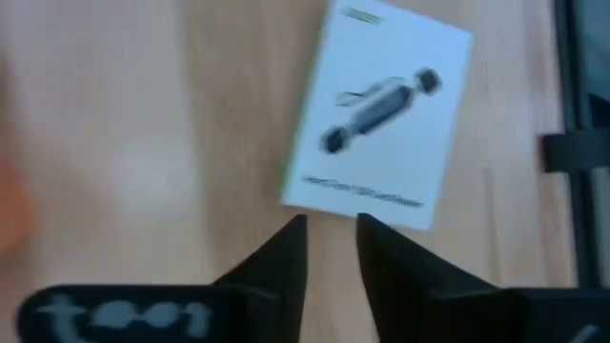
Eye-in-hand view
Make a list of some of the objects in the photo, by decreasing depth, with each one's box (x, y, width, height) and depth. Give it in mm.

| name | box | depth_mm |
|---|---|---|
| black metal frame | [556, 0, 46, 289] | 204 |
| white product box | [282, 0, 191, 230] | 172 |

